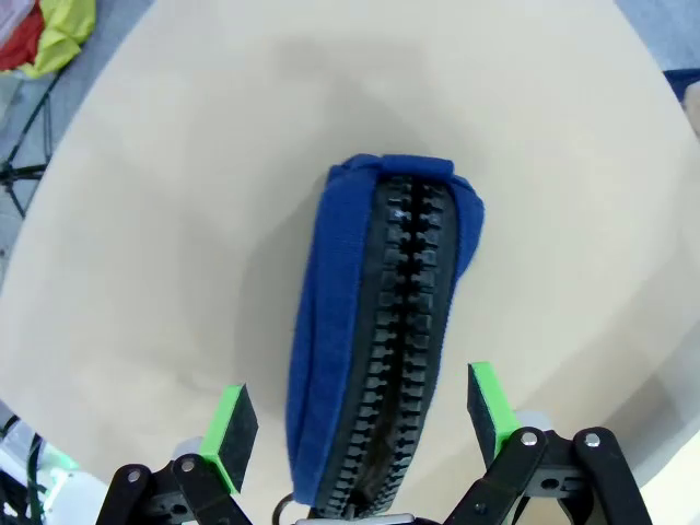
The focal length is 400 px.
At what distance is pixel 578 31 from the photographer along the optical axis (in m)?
0.19

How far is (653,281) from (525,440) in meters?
0.26

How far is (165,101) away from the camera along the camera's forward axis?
0.655 feet

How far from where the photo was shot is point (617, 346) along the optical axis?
27.4 cm

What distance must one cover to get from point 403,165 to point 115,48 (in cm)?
118.3

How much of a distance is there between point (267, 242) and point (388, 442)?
132mm

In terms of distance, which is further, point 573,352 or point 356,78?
point 573,352

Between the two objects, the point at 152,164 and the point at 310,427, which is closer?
the point at 310,427

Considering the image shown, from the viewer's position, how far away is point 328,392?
160 mm

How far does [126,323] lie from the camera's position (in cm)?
24.4

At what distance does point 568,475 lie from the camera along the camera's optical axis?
0.09 m

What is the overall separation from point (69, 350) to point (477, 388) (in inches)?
11.41

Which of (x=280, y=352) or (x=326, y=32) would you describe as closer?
(x=326, y=32)

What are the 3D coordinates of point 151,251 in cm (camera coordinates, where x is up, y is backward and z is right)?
(1.1, -22.9, -12.5)

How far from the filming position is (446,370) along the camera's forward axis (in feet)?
0.88

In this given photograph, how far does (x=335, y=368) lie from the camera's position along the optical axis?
15.5 cm

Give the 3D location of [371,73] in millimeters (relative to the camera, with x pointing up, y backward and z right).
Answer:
(108, -203, 12)

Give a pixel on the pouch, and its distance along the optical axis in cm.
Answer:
(383,340), 14.9 cm
